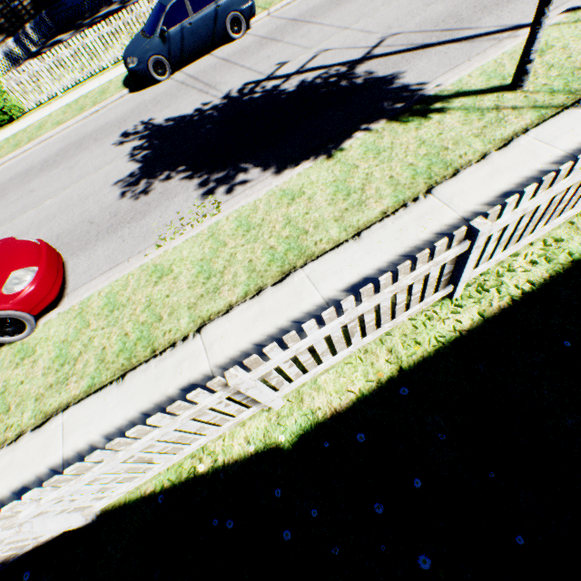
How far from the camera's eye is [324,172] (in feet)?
17.3

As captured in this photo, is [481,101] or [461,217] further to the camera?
[481,101]

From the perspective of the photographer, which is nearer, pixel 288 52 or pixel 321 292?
pixel 321 292

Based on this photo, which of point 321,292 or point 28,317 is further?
point 28,317

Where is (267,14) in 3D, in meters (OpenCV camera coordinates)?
(-0.85, -10.18, 10.70)

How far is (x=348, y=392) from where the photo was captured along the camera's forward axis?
3.36 metres

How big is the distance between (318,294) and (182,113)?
768 cm

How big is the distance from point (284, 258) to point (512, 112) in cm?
446

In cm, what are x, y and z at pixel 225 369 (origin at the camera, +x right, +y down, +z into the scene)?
(-85, 103, 382)

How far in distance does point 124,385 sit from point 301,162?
494cm

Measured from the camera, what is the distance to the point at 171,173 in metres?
6.88

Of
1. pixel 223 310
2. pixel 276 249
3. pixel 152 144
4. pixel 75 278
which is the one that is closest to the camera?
pixel 223 310

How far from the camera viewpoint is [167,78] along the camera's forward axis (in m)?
10.1

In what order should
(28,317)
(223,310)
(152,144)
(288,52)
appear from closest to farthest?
(223,310) < (28,317) < (152,144) < (288,52)

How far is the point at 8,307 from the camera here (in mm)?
4707

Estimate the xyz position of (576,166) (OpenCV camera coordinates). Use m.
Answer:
(2.65, -1.15, 2.69)

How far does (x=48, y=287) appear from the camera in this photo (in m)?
5.06

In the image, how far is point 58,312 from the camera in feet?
17.3

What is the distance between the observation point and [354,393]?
333cm

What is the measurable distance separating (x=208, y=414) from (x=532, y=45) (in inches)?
273

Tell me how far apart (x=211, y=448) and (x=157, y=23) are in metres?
12.4

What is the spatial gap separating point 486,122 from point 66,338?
7.88 m

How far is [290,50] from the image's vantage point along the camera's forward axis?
859cm
